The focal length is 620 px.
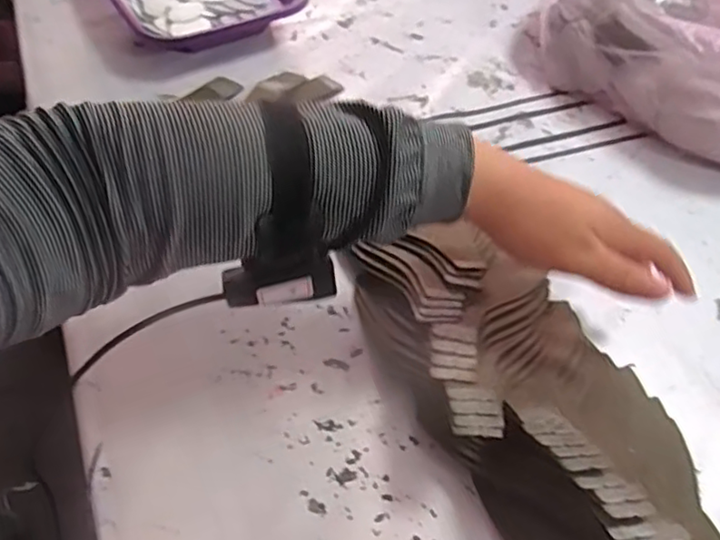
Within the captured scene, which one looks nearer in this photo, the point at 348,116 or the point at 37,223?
the point at 37,223

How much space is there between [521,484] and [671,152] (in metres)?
0.411

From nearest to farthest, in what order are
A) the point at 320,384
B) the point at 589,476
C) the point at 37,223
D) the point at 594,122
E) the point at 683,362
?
1. the point at 37,223
2. the point at 589,476
3. the point at 320,384
4. the point at 683,362
5. the point at 594,122

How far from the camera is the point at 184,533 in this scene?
350mm

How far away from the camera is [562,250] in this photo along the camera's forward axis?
1.241 ft

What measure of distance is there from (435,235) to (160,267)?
0.221 m

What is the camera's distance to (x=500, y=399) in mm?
370

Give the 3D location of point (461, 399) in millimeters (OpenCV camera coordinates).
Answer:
(58, 77, 363)

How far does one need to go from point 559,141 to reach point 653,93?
0.091 m

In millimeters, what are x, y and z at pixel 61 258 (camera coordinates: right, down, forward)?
(-138, -5, 274)

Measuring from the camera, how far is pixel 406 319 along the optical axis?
43.9 cm

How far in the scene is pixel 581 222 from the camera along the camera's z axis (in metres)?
0.372

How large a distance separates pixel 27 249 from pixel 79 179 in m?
0.042

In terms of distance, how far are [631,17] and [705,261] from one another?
9.56 inches

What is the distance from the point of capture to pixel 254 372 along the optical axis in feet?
1.383

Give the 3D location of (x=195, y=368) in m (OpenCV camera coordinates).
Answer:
(-0.116, 0.069, 0.417)

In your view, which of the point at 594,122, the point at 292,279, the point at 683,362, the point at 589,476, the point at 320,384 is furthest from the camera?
the point at 594,122

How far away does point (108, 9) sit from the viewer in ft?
2.262

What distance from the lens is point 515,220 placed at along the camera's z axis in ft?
1.220

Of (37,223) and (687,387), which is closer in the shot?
(37,223)

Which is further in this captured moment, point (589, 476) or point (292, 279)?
point (292, 279)

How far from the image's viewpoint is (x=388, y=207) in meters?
0.344

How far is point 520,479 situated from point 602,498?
0.044 metres
